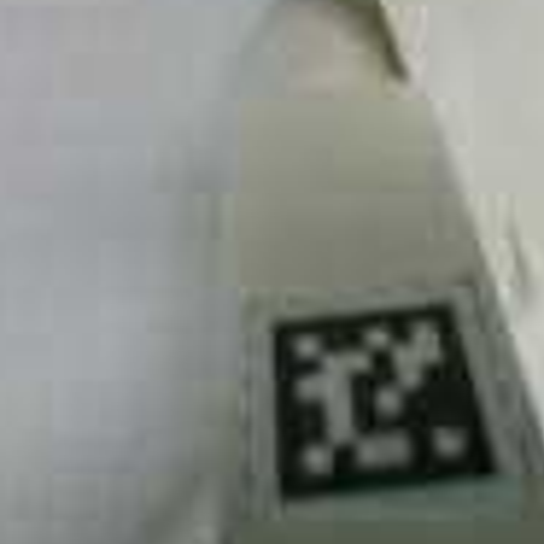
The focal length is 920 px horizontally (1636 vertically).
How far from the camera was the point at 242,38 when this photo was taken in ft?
0.55

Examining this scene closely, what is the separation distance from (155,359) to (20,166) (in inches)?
1.26

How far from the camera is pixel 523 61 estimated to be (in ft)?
0.47

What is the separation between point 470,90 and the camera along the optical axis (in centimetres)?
14.4

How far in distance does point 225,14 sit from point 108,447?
0.05 m

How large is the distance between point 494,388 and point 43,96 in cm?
10.8

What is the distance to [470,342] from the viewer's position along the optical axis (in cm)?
8.9

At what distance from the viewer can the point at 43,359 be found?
18.1 cm

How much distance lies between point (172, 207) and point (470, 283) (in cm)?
9.0

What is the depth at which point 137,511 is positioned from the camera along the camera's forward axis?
18.8 centimetres

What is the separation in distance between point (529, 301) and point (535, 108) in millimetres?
19

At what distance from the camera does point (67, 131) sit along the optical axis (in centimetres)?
17.1

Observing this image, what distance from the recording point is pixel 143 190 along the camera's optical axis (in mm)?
174

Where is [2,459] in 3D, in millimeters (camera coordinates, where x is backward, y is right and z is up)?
(-185, -52, -20)

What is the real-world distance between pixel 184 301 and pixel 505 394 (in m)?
0.10

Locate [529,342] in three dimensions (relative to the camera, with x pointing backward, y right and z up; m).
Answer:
(-0.154, 0.044, -0.007)

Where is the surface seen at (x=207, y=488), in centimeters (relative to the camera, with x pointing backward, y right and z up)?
(-18.4, -1.2, -2.4)

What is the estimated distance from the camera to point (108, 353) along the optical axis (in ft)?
0.59
